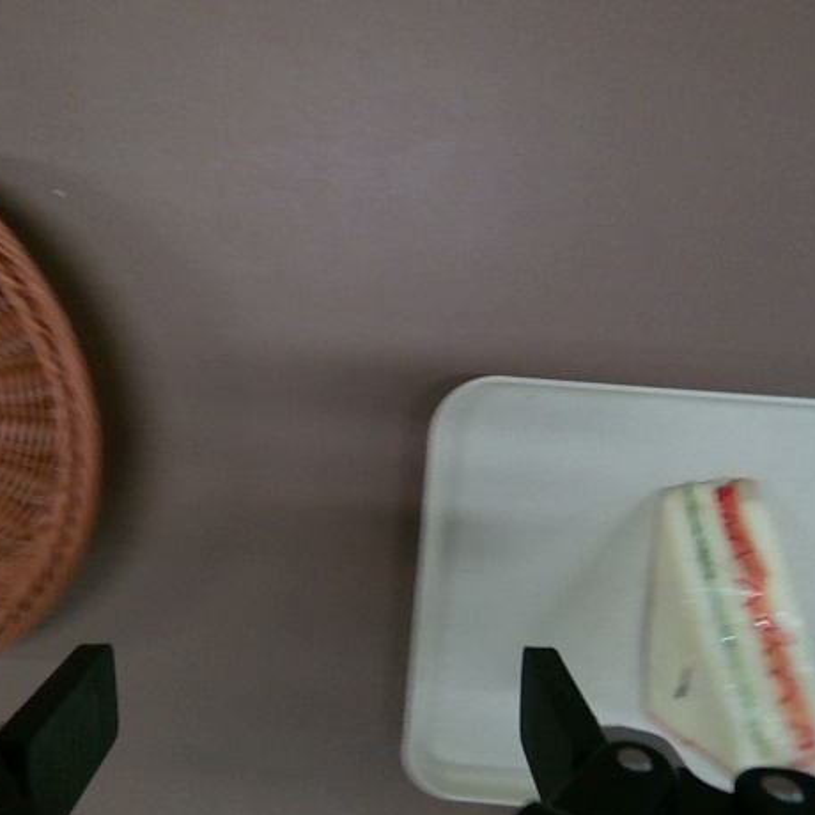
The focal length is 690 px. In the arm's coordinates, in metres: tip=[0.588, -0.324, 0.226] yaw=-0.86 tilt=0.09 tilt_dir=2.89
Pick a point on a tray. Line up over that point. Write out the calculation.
Tray: at (530, 514)
Going straight down, the gripper lands at: (380, 443)
Error right in the image ≈ 0.084 m
Error up in the image ≈ -0.041 m
Image right, in the arm's axes = (cos(yaw), sin(yaw)) = (cos(-0.86), sin(-0.86)) = (0.652, -0.758)
Image up, in the arm's axes = (-sin(yaw), cos(yaw)) = (0.758, 0.652)
Move = error right × image right + error up × image up = 0.084 × (0.652, -0.758) + (-0.041) × (0.758, 0.652) = (0.024, -0.090) m
Target = tip + move = (0.588, -0.324) + (0.024, -0.090) = (0.612, -0.414) m
Length of the move = √(0.024² + (-0.090)²) = 0.093 m
Lined up to begin with (within 0.02 m)? 0.093 ≥ 0.02, so no
